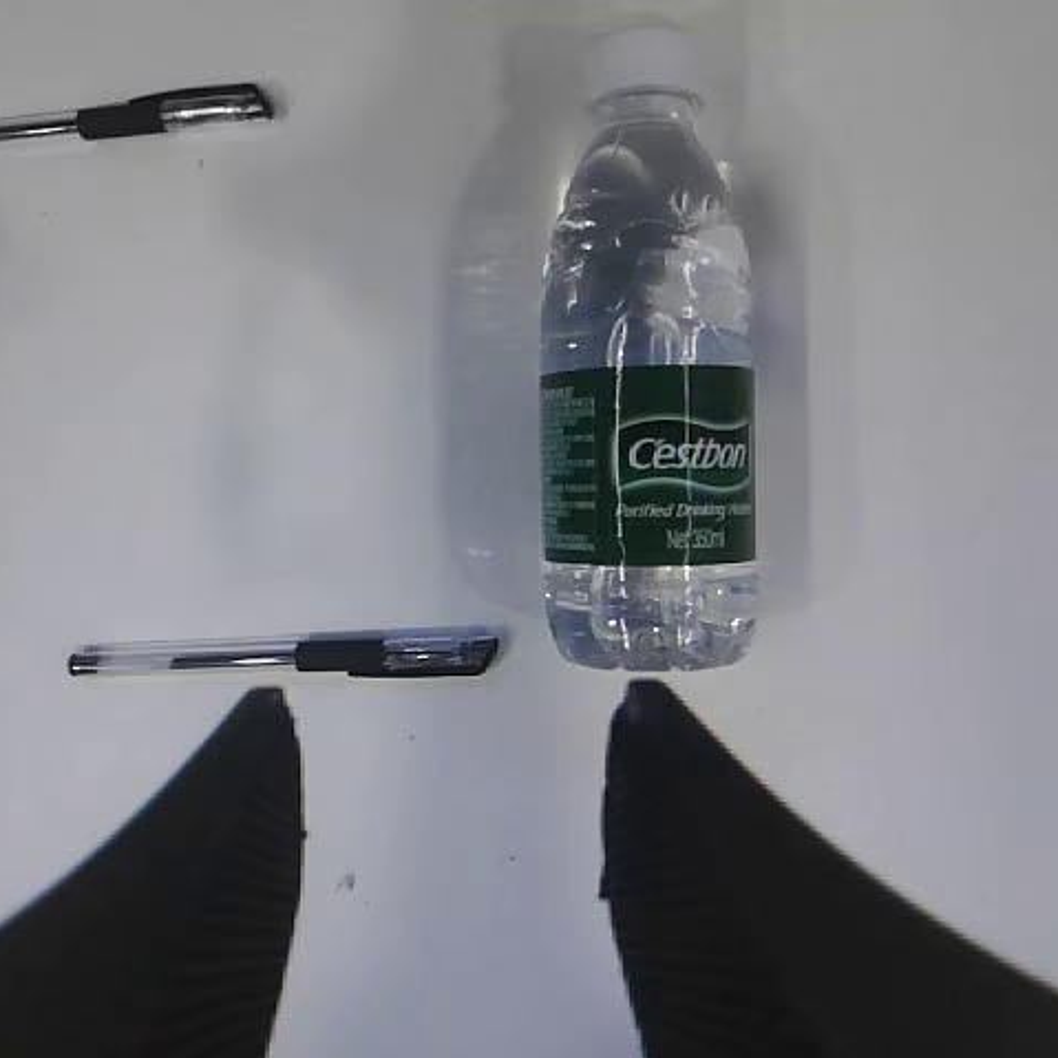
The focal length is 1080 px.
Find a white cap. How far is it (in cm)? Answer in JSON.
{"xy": [650, 56], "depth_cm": 29.8}
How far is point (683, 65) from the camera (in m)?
0.300
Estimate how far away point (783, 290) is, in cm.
33.2
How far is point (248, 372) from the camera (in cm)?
36.9
